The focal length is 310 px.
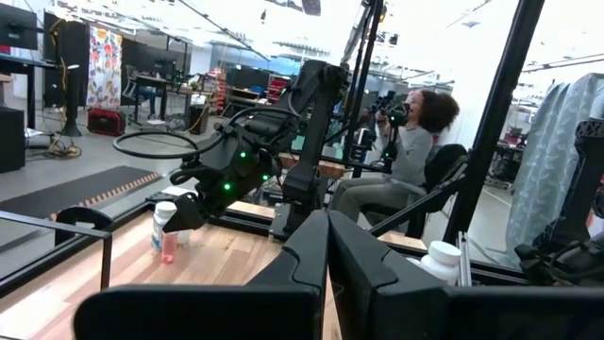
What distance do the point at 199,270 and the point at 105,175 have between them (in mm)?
3015

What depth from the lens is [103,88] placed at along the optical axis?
461.2 centimetres

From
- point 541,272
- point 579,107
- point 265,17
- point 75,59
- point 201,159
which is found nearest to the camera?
point 201,159

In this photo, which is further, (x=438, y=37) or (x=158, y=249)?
(x=438, y=37)

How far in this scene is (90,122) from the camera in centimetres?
423.3

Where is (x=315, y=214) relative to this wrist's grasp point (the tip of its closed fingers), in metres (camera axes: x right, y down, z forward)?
(-0.006, -0.005, -0.008)

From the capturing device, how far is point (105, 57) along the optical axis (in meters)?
4.57

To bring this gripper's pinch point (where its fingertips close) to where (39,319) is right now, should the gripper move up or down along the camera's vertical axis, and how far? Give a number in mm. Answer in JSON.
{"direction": "down", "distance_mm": 170}

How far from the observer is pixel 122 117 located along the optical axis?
14.175ft

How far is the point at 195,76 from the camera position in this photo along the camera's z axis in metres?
5.06

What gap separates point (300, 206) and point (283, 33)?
4571mm

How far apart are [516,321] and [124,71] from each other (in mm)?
5852

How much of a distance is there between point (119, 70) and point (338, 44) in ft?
11.35

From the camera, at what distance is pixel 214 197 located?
0.51 meters

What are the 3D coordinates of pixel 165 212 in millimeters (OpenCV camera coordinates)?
(-264, 77, 583)

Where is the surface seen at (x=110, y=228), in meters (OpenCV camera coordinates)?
(-0.387, 0.112, 0.609)

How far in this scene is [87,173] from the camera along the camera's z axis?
2952 millimetres

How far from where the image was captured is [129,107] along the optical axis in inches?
198.93

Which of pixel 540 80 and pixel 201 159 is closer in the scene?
pixel 201 159

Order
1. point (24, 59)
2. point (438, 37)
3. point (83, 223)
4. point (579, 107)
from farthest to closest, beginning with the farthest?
point (438, 37)
point (24, 59)
point (579, 107)
point (83, 223)

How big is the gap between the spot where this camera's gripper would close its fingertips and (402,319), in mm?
63

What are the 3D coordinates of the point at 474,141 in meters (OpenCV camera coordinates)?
(0.375, -0.069, 0.669)

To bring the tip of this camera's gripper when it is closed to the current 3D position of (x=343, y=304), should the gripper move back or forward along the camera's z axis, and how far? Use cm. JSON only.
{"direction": "back", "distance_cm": 2.8}

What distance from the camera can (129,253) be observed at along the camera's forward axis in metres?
0.56

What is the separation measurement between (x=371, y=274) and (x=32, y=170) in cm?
364.0

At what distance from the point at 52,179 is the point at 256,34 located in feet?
11.12

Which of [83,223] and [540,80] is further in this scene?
[540,80]
